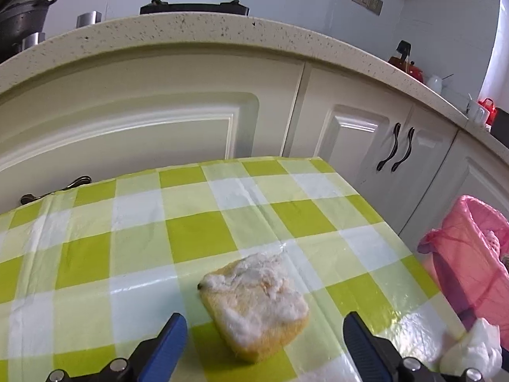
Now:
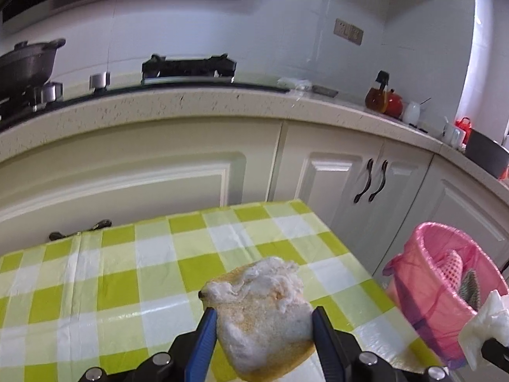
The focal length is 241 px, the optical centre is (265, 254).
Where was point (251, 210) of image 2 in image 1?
[263, 164]
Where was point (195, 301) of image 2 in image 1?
[185, 277]
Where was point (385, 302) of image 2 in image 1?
[429, 285]
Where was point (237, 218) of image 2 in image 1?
[246, 172]
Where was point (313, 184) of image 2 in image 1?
[336, 141]
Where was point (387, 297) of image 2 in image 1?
[430, 279]
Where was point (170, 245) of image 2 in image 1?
[159, 202]
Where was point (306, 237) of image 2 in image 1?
[333, 199]
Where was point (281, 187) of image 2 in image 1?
[299, 141]
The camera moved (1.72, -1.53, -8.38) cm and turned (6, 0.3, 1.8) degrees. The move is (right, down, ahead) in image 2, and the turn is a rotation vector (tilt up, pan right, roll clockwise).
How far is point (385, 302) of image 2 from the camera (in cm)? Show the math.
In image 1: (429, 285)
Lens distortion: too large to triangulate
Depth by eye ~ 30.7 cm
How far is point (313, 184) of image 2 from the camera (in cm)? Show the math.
In image 1: (336, 141)
Lens distortion: too large to triangulate
Depth by eye ~ 50.0 cm
